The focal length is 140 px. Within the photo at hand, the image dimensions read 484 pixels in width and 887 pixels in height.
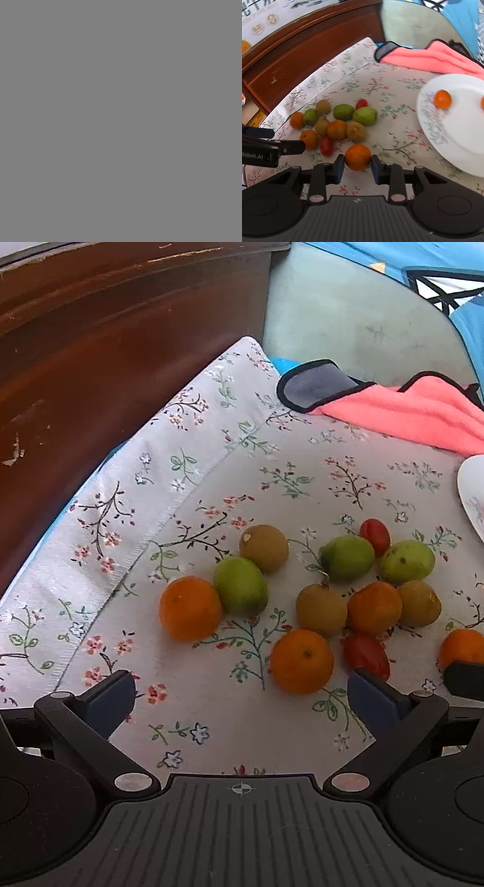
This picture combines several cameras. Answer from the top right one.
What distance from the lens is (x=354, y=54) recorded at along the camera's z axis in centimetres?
35.2

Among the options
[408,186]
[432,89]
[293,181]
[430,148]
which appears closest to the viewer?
[293,181]

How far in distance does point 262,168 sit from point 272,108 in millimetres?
162

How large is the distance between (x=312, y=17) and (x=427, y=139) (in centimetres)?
33.9

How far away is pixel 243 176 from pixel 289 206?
1.058 feet

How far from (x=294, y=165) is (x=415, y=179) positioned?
0.649 ft

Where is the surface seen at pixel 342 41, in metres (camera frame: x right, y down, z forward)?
(-0.056, -0.224, 0.343)

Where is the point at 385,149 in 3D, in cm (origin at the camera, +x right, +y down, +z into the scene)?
(3.1, 3.8, 18.4)

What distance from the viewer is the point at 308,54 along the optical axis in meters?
0.300

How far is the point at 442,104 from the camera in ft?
0.599

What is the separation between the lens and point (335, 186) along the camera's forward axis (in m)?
0.168

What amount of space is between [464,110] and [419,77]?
121 millimetres

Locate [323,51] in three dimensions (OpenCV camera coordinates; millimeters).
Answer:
(-103, -183, 322)

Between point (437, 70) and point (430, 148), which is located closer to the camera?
point (430, 148)

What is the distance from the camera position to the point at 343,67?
33.7 centimetres

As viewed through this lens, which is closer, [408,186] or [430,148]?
[408,186]

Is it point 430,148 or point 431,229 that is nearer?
point 431,229

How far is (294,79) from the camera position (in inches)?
12.17

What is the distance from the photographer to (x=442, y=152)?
0.470ft

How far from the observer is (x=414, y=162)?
6.34 inches

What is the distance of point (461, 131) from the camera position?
164 millimetres

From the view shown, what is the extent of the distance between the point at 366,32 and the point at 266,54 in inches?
11.84

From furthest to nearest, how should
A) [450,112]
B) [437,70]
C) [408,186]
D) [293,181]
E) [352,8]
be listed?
[352,8] > [437,70] > [450,112] > [408,186] > [293,181]
